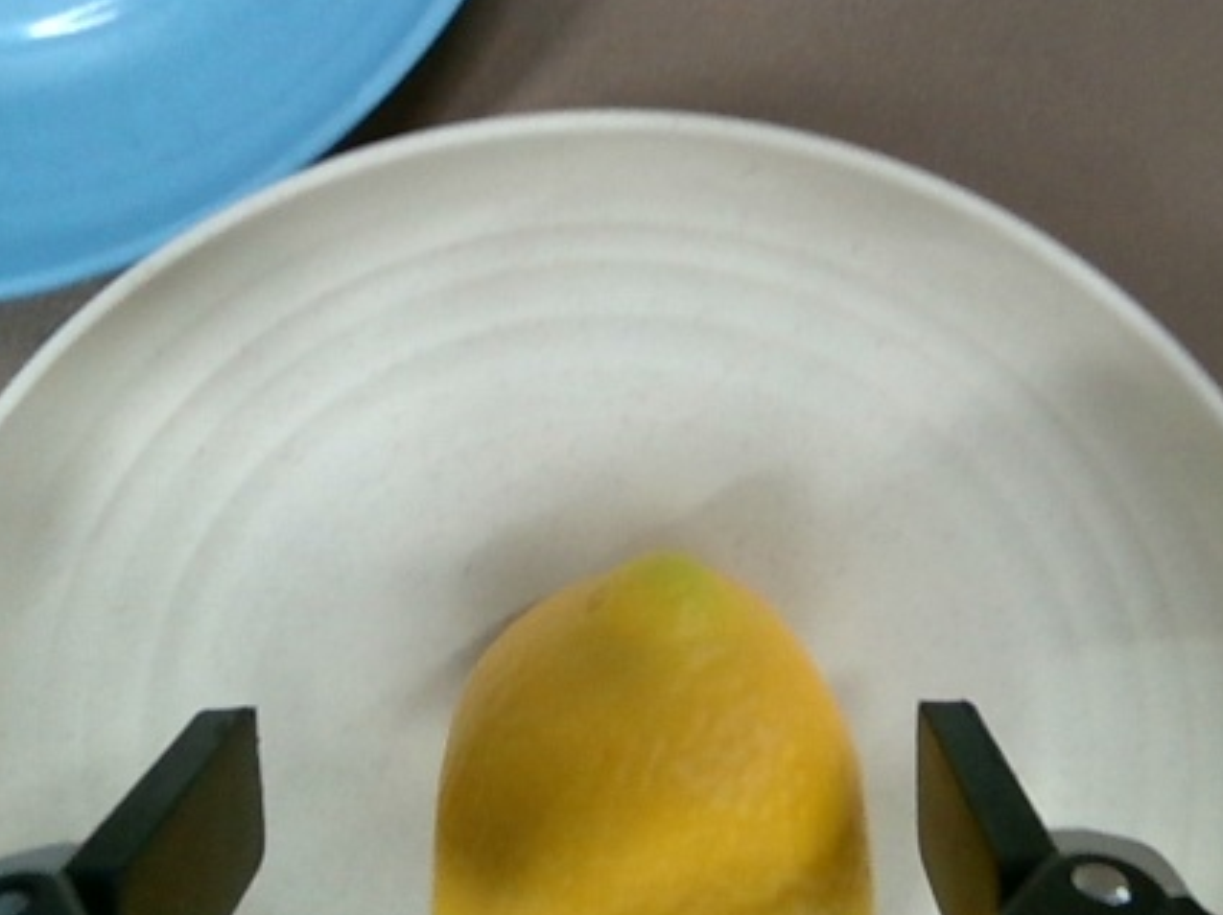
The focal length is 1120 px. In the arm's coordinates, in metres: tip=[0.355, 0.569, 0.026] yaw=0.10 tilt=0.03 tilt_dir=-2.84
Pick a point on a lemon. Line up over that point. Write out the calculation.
Lemon: pixel (657, 786)
Where the gripper would land: (590, 723)
Error right in the image ≈ 0.011 m
Error up in the image ≈ 0.007 m (as if seen from straight overhead; perspective puts the point's pixel below the landing spot)
Image right, in the arm's axes = (cos(yaw), sin(yaw)) = (cos(0.10), sin(0.10)) = (0.995, 0.100)
Image up, in the arm's axes = (-sin(yaw), cos(yaw)) = (-0.100, 0.995)
Move = error right * image right + error up * image up = 0.011 * (0.995, 0.100) + 0.007 * (-0.100, 0.995) = (0.010, 0.008) m
Target = tip + move = (0.355, 0.569) + (0.010, 0.008) = (0.365, 0.577) m
Distance to move = sqrt(0.010^2 + 0.008^2) = 0.013 m
Lined up already (within 0.02 m)? 0.013 < 0.02, so yes
